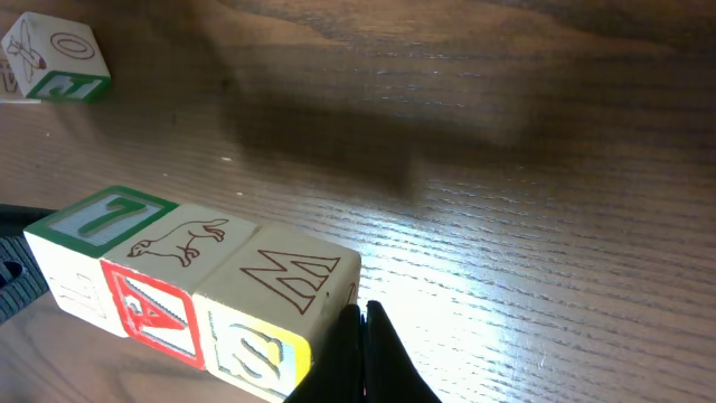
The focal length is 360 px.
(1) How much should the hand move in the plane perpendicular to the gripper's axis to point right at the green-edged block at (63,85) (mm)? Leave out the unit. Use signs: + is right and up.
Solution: -150, 48
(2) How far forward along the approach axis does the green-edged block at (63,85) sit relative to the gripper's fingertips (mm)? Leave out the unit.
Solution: 119
